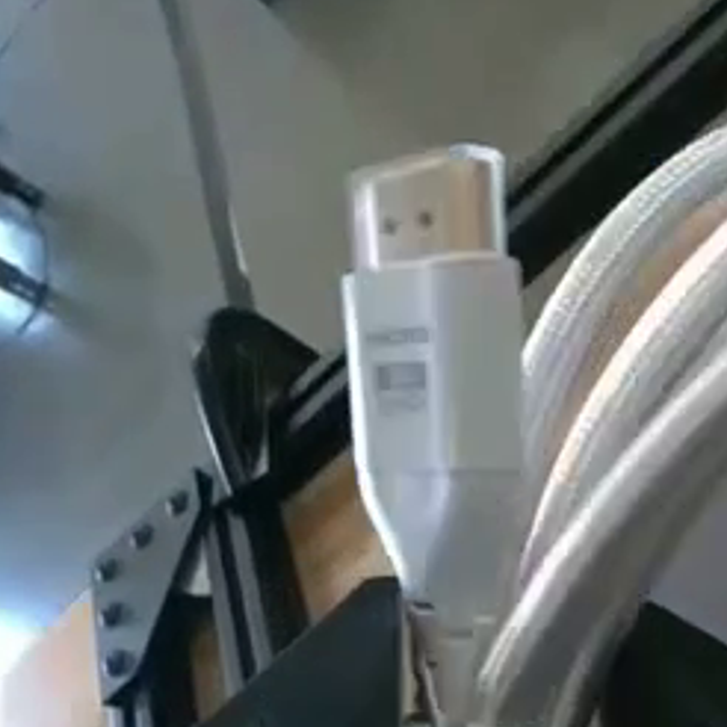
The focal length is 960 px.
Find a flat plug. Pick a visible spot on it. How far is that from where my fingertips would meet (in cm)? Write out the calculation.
Where the fingertips would meet: at (498, 627), depth ≈ 11.0 cm
Flat plug: at (432, 302), depth ≈ 8.9 cm
Ahead = object depth − fingertip depth = 8.9 − 11.0 = -2.1 cm
Right of the fingertips ≈ -0.8 cm
Down from the fingertips ≈ -3.4 cm
Total distance = √(ahead² + right² + down²) = √((-2.1)² + (-0.8)² + (-3.4)²) = 4.1 cm
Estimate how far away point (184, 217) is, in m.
2.49
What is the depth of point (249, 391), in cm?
32.2
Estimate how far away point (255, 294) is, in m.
2.11
